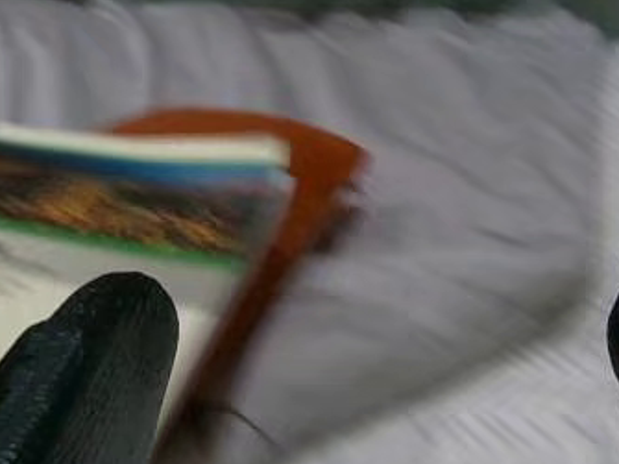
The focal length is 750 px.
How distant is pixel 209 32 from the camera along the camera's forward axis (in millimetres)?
1026

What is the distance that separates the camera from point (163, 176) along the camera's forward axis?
42.9cm

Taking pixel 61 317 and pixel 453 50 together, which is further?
pixel 453 50

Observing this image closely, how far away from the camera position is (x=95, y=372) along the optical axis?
7.5 cm

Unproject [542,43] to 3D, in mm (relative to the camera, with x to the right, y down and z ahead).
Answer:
(291, -234, 932)

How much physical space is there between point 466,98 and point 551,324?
0.374 m

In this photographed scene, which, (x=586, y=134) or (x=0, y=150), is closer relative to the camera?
(x=0, y=150)

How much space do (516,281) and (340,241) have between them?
16.6 centimetres

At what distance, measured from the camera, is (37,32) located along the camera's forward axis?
1038mm

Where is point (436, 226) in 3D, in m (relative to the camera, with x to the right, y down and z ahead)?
(0.106, -0.004, 0.620)

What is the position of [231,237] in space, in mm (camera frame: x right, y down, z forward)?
(-39, 3, 383)

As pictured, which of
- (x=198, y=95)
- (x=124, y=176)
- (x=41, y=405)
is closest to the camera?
(x=41, y=405)

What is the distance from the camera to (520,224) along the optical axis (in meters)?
0.608

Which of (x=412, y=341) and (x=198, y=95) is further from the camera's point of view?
(x=198, y=95)

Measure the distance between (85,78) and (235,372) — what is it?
0.604 m

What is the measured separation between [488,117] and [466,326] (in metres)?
0.365

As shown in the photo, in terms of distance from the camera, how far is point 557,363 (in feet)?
1.622

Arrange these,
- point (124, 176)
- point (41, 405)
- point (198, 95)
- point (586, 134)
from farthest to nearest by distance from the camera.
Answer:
point (198, 95), point (586, 134), point (124, 176), point (41, 405)

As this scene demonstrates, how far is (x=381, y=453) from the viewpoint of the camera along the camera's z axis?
1.423 feet

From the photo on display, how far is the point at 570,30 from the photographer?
3.112 feet

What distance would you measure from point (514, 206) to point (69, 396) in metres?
0.595

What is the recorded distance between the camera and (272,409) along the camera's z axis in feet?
1.353

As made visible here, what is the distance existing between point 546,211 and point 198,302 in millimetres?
379
